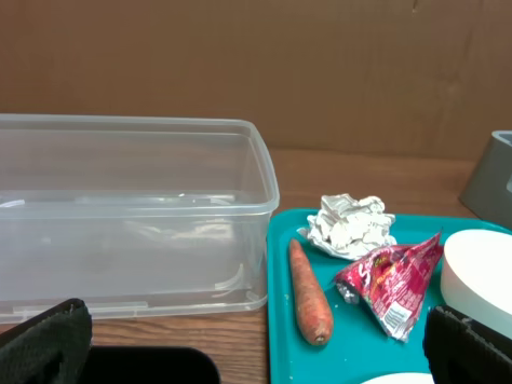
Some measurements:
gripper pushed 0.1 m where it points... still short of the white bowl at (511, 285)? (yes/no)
Yes
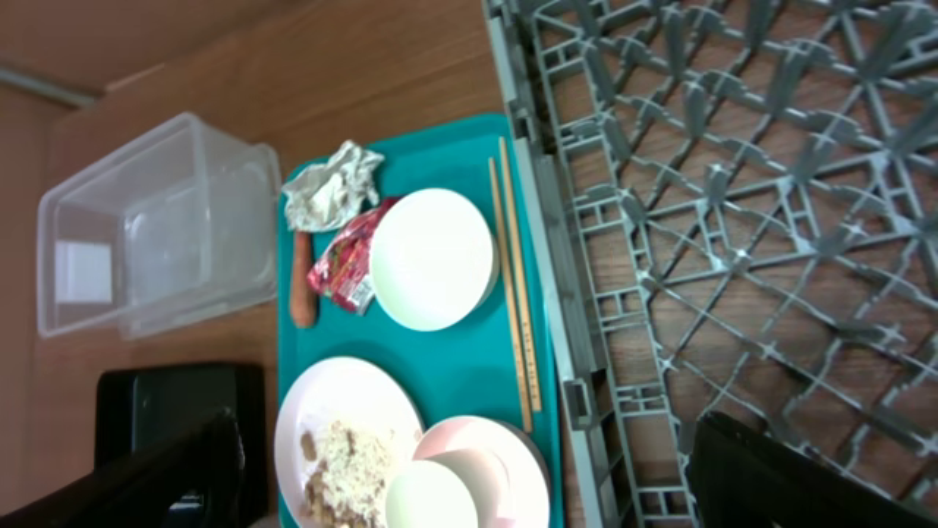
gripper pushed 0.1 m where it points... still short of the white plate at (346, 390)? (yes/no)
Yes
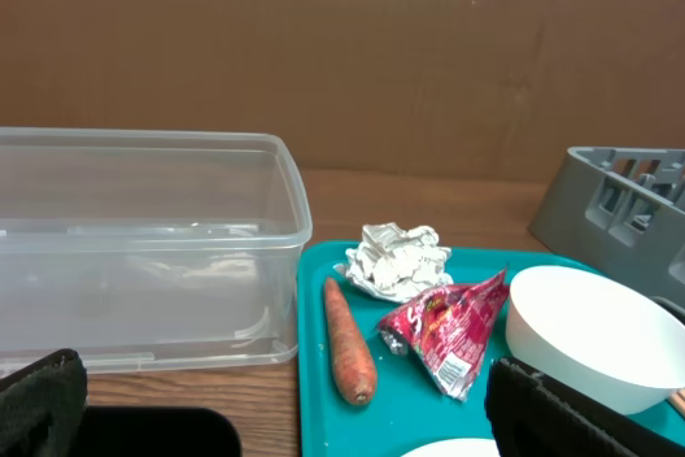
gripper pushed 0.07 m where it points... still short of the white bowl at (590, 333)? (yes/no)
Yes
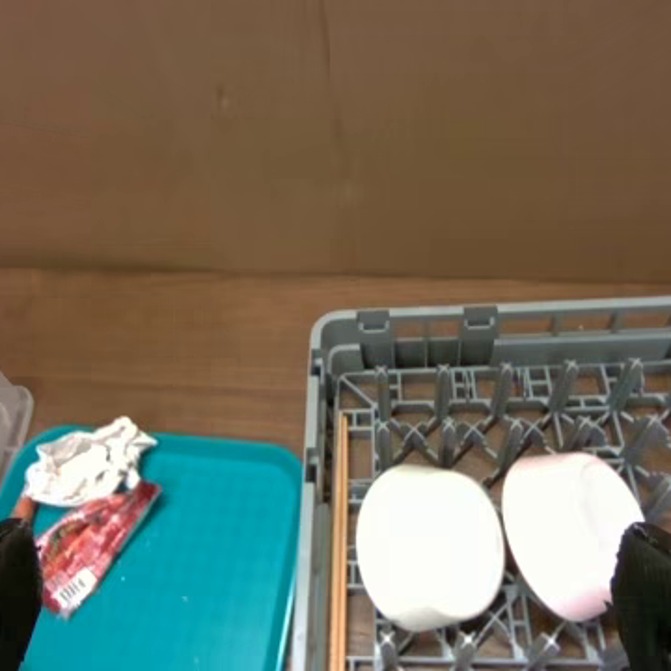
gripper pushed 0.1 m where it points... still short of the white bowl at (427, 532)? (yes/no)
Yes
